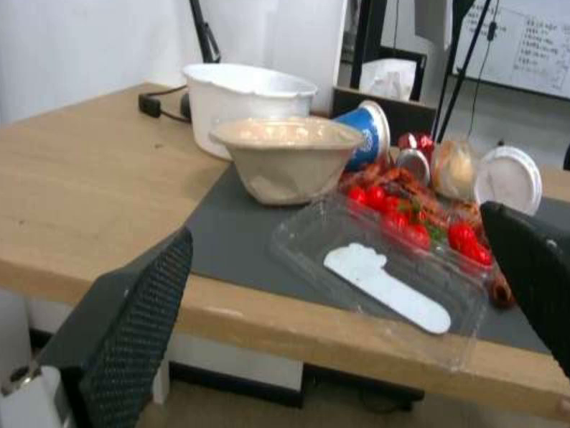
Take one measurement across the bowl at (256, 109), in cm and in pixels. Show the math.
Physical size ~ 18.1 cm
Edge pixels: (191, 112), (309, 108)
Size in pixels = sqrt((309 - 191)**2 + (112 - 108)**2) = 118 px
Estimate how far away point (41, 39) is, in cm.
88.0
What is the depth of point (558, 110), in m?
2.812
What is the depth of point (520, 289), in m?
0.099
